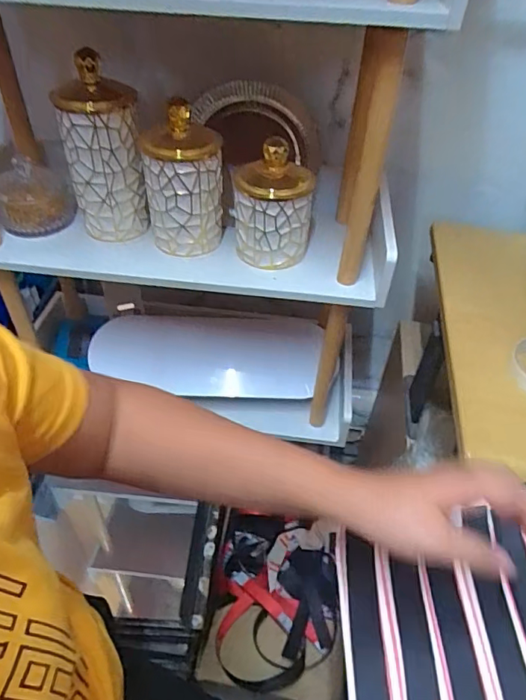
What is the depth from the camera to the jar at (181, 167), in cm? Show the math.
Edge pixels: (179, 96), (184, 257)
Real span across the line of sight: about 21.6 cm
Span in the image = sqrt((184 - 179)^2 + (257 - 96)^2) = 161 px
Focal length: about 500 px
Depth = focal length * real span / span in the image = 500 * 21.6 / 161 = 67.1 cm
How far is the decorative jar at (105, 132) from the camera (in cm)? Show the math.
Edge pixels: (80, 48), (129, 241)
Real span across the line of sight: about 27.7 cm
Span in the image = sqrt((129 - 80)^2 + (241 - 48)^2) = 199 px
Depth = focal length * real span / span in the image = 500 * 27.7 / 199 = 69.6 cm
